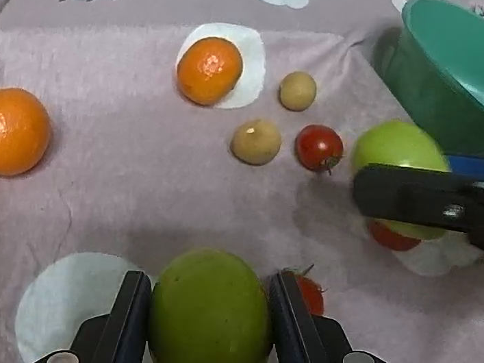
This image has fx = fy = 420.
For the green bowl versus the green fruit seen at <209, 338>, the deeper object is the green bowl.
The real width of the red fruit seen at <320, 148> is roughly 2.9 cm.
The true width of the small yellow fruit seen at <255, 142> is 2.9 cm.
